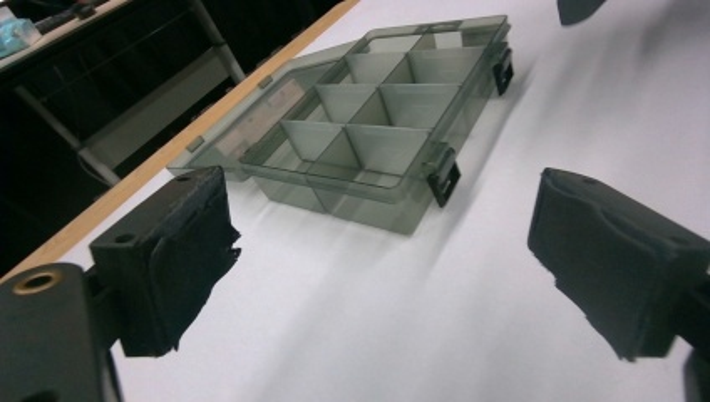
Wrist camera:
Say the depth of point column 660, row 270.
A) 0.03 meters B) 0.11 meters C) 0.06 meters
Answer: C) 0.06 meters
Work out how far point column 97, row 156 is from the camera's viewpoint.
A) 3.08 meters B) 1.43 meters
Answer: B) 1.43 meters
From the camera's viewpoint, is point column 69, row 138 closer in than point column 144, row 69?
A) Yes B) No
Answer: A) Yes
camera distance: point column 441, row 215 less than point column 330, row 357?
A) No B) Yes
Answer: A) No
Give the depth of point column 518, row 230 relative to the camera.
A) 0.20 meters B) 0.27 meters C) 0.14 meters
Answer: A) 0.20 meters
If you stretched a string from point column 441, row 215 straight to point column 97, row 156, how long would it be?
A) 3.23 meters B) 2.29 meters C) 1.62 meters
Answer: C) 1.62 meters
